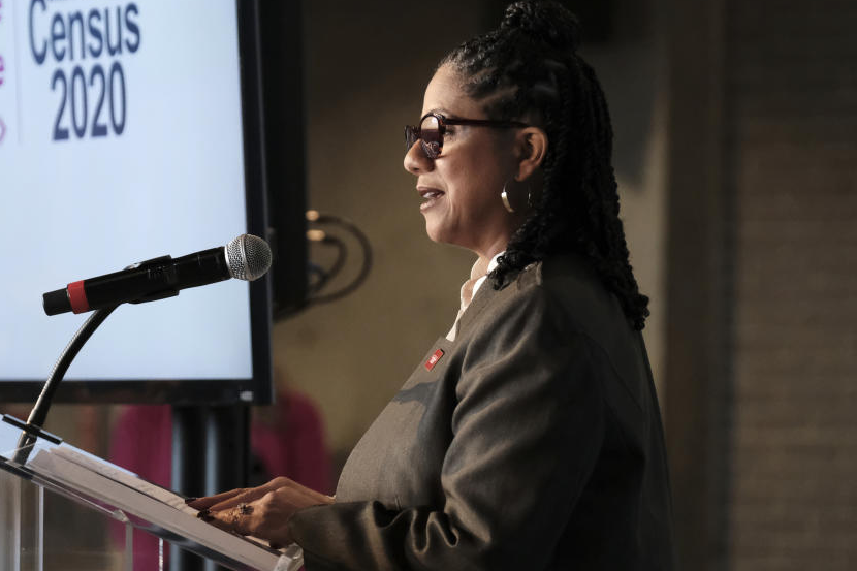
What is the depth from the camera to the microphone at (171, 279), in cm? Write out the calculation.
Edge pixels: (43, 311), (271, 252)
Physical span parallel to the image plane ≈ 25.0 cm
Apparent span = √((271 - 43)² + (311 - 252)²) = 236 px
Focal length ≈ 4020 px
Depth = focal length · physical span / apparent span = 4020 · 25.0 / 236 = 425.8 cm
